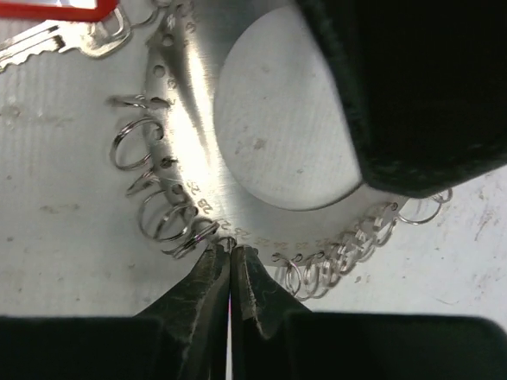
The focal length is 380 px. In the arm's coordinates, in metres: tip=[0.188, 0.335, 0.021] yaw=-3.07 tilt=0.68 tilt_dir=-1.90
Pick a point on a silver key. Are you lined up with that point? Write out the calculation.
Silver key: pixel (57, 36)
Spot straight below the gripper: (217, 238)
Gap right in the picture ≈ -0.056 m
Gap up in the picture ≈ 0.079 m
Picture right, in the arm's axes = (cos(yaw), sin(yaw)) = (cos(-3.07), sin(-3.07)) = (-0.997, -0.072)
Picture up, in the arm's axes = (-sin(yaw), cos(yaw)) = (0.072, -0.997)
Move = gap right × picture right + gap up × picture up = -0.056 × (-0.997, -0.072) + 0.079 × (0.072, -0.997) = (0.062, -0.075) m
Target = tip + move = (0.188, 0.335) + (0.062, -0.075) = (0.250, 0.260) m
Distance to move = √(0.062² + (-0.075)²) = 0.097 m
Lined up (within 0.02 m)? 0.097 ≥ 0.02, so no
